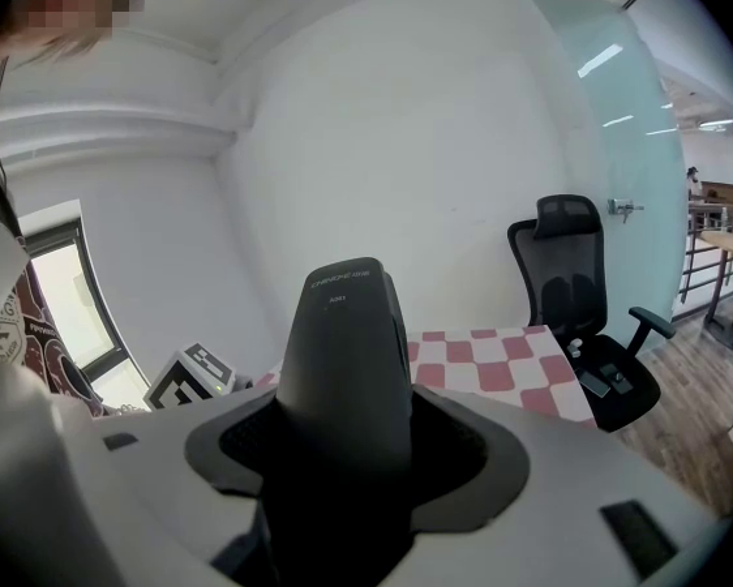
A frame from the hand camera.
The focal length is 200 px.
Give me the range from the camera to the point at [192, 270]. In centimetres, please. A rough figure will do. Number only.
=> 103
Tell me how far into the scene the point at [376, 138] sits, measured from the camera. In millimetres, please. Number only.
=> 843
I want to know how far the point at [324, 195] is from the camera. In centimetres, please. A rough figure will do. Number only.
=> 105
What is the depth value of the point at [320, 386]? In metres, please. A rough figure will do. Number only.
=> 0.08
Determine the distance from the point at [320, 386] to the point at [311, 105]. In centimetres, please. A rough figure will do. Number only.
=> 137
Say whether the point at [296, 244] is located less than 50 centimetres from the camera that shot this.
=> Nope.
